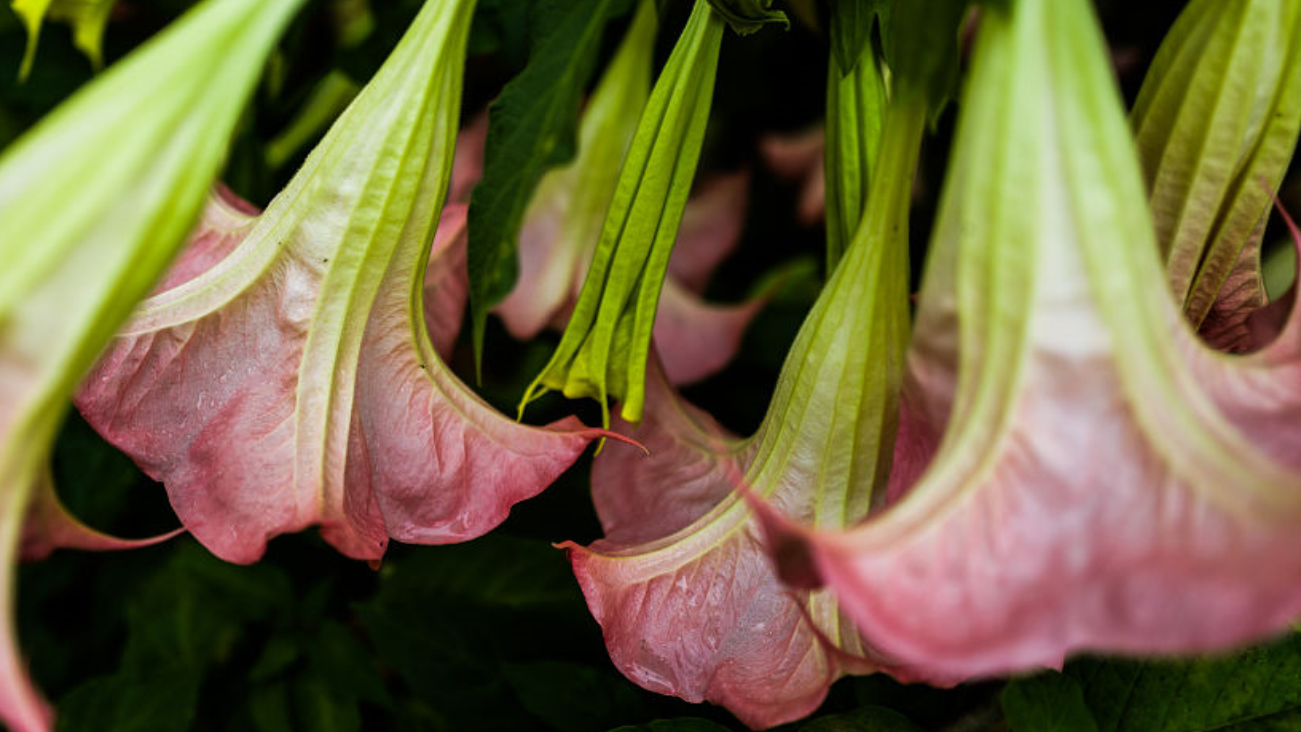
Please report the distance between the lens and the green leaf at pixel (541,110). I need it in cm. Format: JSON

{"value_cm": 45.2}

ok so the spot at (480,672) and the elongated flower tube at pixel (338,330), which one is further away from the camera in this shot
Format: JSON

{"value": "spot at (480,672)"}

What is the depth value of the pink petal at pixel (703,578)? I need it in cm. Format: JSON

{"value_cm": 40.5}

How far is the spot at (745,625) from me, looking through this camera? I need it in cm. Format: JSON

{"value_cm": 40.1}

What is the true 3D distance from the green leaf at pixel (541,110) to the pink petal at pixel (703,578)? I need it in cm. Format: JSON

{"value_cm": 14.4}

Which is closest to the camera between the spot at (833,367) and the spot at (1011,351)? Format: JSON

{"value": "spot at (1011,351)"}

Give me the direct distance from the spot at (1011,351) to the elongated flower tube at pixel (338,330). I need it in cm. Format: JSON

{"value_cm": 17.3}

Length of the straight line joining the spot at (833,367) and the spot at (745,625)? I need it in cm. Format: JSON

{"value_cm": 7.1}

